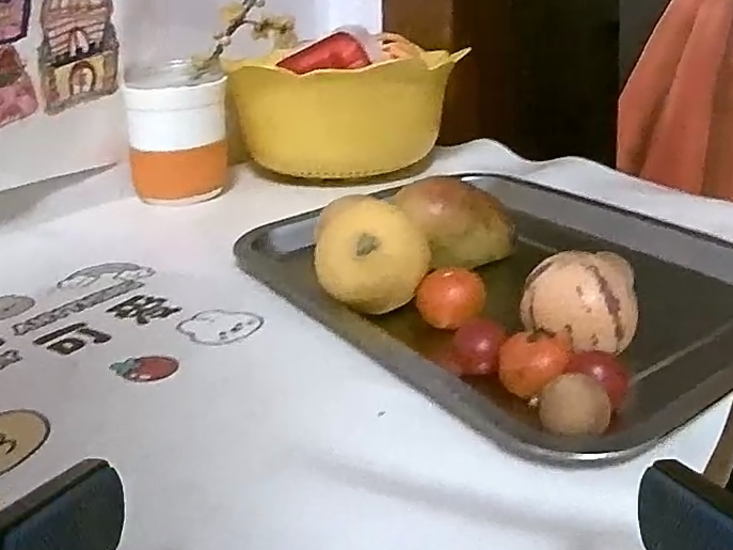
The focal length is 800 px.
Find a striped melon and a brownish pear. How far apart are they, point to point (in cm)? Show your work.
Striped melon: at (582, 300), depth ≈ 32.5 cm
Brownish pear: at (463, 219), depth ≈ 42.3 cm
Offset in the image plane ≈ 5.6 cm
Depth offset = 42.3 - 32.5 = 9.8 cm
Straight-line distance = √(offset in the image plane² + depth offset²) = √(5.6² + 9.8²) = 11.3 cm
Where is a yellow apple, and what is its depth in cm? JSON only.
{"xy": [371, 251], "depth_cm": 36.7}
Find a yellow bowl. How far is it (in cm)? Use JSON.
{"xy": [333, 119], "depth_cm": 61.4}
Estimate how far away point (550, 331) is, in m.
0.331
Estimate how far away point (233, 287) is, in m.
0.446
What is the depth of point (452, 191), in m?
0.428
